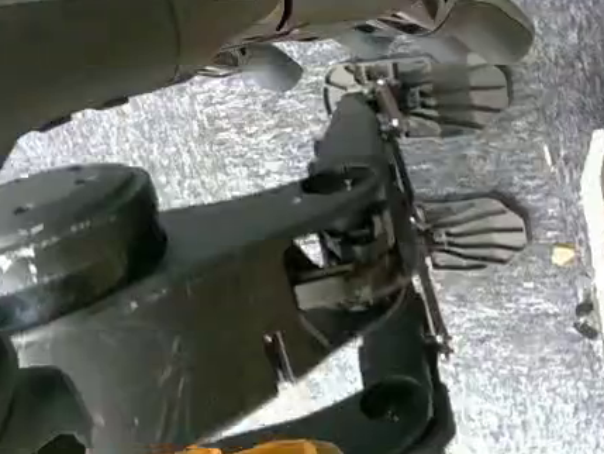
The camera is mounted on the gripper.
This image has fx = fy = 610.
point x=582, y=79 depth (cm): 61.1
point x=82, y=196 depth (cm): 28.6
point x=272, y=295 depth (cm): 32.2
